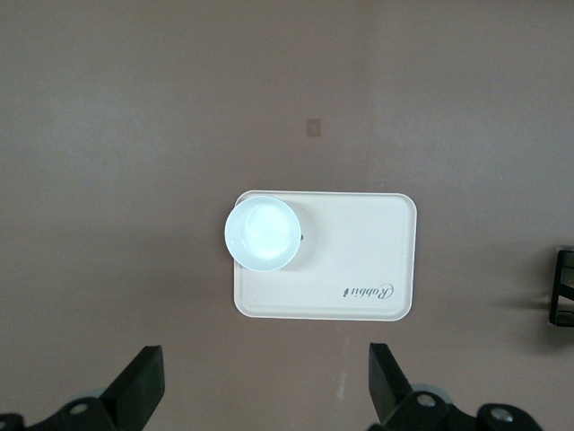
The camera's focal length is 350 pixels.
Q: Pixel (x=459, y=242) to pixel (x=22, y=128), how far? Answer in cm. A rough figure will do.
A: 78 cm
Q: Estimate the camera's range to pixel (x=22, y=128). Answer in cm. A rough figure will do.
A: 59 cm
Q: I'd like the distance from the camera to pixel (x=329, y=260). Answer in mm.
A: 600 mm
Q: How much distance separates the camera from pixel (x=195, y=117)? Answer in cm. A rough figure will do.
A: 58 cm
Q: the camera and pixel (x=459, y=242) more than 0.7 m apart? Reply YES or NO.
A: NO
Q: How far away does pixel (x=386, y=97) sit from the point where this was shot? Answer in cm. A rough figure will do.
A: 57 cm
